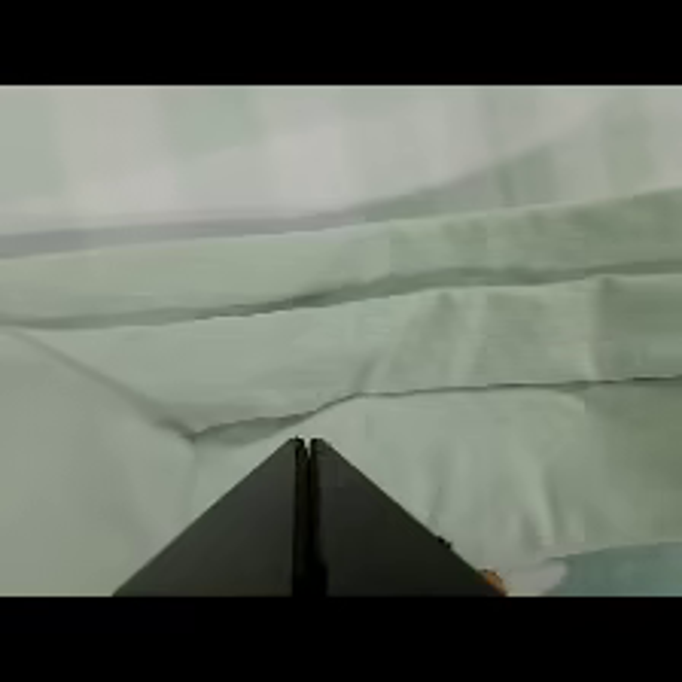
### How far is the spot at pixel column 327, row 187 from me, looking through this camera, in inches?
around 12.4 in

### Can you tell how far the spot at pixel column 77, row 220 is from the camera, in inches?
around 10.5 in

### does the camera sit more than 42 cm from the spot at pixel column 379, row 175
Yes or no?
no

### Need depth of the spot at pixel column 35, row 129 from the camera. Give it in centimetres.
around 26.1 cm

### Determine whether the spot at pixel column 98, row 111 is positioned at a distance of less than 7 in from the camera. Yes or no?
no

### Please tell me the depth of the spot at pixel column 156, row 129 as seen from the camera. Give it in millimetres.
around 282 mm

